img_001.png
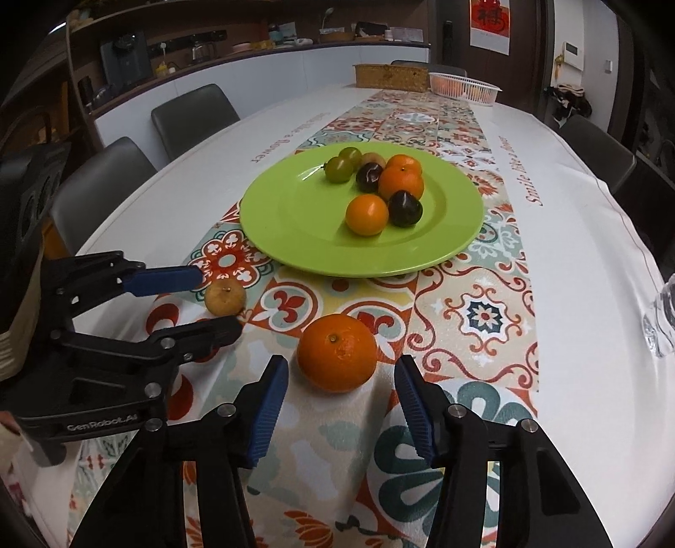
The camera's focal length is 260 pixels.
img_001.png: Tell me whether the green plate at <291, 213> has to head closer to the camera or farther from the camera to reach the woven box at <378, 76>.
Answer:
farther
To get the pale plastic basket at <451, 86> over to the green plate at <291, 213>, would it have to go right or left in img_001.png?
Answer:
left
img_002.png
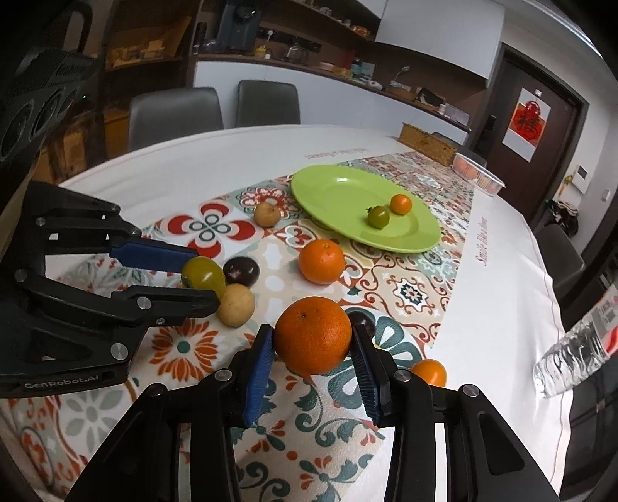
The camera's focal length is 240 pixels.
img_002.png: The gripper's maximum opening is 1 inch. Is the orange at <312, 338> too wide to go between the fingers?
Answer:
yes
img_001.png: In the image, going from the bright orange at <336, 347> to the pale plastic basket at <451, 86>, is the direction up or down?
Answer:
up
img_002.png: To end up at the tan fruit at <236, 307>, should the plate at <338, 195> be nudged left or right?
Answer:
left
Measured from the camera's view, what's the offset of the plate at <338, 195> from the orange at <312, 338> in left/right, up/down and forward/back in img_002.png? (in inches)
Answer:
1.4 inches right, then 5.2 inches up, then 9.0 inches forward
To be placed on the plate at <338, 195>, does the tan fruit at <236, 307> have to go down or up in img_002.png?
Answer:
up
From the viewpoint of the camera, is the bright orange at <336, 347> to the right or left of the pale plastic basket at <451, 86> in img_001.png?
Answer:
left
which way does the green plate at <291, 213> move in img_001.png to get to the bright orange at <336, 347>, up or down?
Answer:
down
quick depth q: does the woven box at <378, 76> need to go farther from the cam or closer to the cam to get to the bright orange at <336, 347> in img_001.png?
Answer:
closer
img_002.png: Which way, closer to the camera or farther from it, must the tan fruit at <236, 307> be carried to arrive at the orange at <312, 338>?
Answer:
closer
